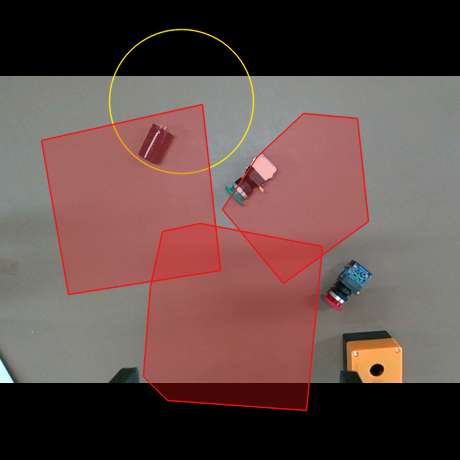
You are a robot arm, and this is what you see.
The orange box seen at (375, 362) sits 40.7cm from the gripper's fingertips.
